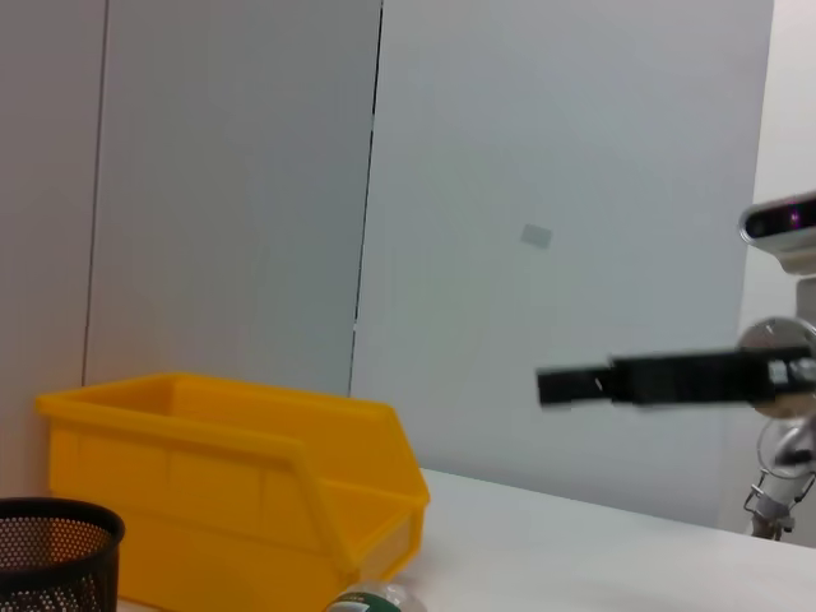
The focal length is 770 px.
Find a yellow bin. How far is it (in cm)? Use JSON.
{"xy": [262, 497], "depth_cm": 43.4}
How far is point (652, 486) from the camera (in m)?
0.796
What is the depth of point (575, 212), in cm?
81.0
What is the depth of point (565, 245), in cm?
81.5
